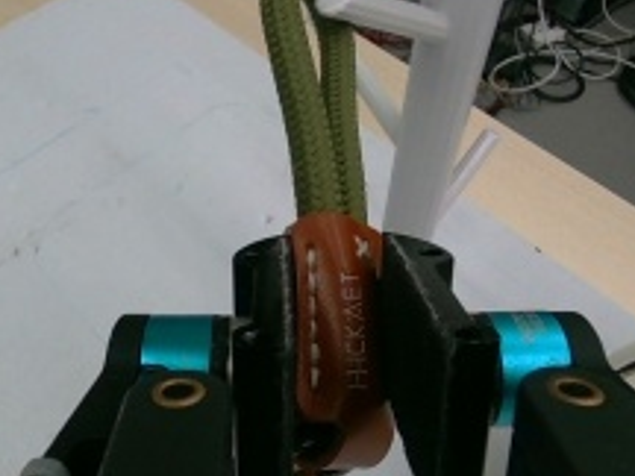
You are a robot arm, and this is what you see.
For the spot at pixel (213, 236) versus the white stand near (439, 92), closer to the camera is the white stand near (439, 92).
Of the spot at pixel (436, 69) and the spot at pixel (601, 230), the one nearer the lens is the spot at pixel (436, 69).
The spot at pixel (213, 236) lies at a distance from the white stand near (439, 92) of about 20.2 centimeters.
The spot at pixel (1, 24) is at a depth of 49.4 centimeters.
